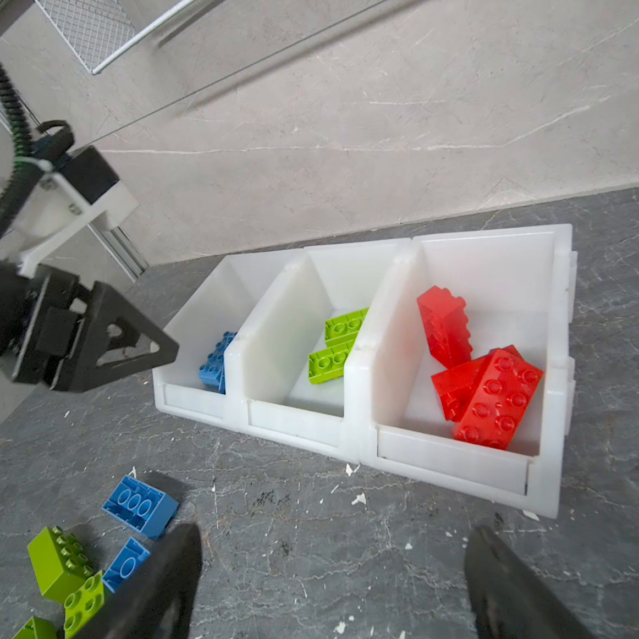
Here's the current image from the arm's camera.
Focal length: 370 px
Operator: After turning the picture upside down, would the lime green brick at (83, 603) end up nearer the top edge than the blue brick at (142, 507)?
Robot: yes
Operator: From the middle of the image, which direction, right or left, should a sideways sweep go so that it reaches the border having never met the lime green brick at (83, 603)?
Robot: right
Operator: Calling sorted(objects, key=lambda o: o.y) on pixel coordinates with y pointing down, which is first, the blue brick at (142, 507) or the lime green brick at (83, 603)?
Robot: the blue brick
